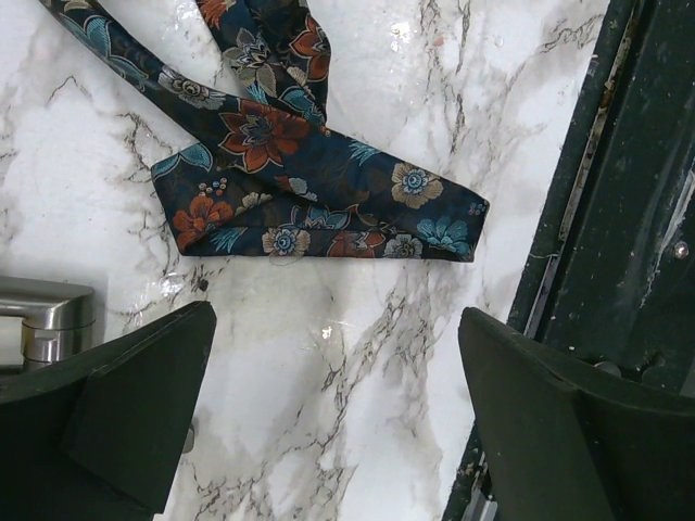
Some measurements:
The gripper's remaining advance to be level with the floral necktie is 2.8 inches.
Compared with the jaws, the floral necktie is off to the left.
